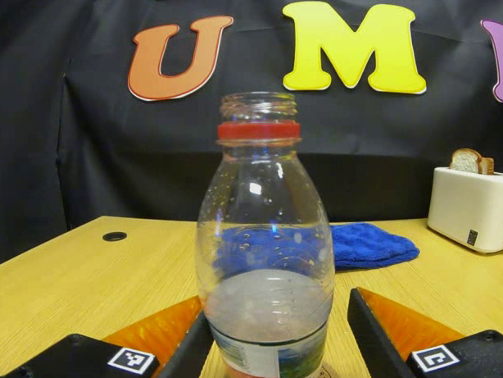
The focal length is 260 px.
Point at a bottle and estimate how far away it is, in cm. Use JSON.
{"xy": [262, 229], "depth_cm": 8.9}
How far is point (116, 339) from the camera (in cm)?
7.4
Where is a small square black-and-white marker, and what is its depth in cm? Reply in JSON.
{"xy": [135, 361], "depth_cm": 5.8}
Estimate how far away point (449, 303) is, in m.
0.244
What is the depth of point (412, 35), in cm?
49.2
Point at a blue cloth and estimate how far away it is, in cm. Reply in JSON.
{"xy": [368, 248], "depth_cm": 37.8}
